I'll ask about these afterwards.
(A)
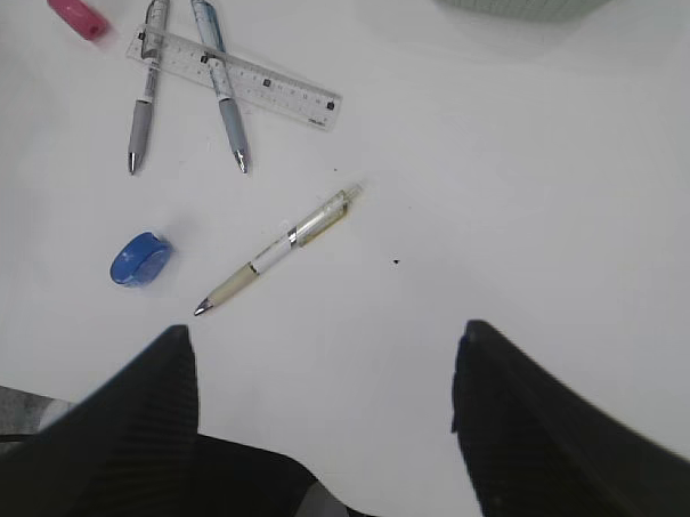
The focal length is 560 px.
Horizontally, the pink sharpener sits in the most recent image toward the left.
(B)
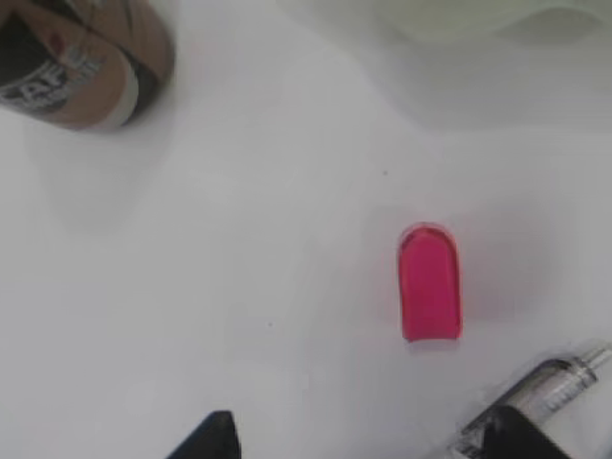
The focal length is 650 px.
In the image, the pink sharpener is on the right.
